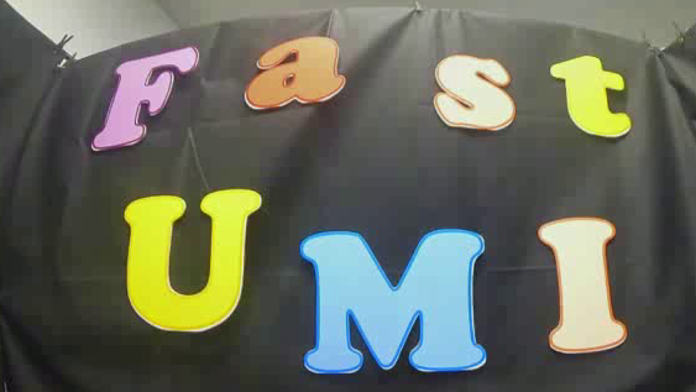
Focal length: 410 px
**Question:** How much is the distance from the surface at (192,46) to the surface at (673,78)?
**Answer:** It comes to 140.2 centimetres.

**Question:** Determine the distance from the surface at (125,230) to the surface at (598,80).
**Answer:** About 123.7 centimetres, straight-line.

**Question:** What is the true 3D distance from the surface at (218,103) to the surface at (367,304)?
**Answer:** About 66.0 centimetres, straight-line.

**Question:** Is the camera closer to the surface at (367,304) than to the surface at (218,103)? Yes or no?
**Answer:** Yes

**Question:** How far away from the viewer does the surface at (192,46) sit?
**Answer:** I'd say 103.8 centimetres.

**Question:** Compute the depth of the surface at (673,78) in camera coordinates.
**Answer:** Approximately 85.6 centimetres.

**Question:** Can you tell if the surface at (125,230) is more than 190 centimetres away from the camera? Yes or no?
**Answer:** No

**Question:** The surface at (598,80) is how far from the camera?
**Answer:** Somewhere near 86.7 centimetres.

